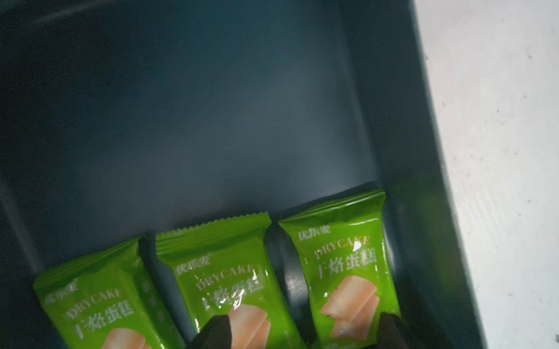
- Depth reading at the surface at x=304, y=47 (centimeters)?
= 13.0
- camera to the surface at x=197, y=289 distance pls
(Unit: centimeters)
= 12.8
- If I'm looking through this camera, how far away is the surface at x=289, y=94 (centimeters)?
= 13.3
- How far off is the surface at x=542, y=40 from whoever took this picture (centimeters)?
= 14.0
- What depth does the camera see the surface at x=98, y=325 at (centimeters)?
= 12.7
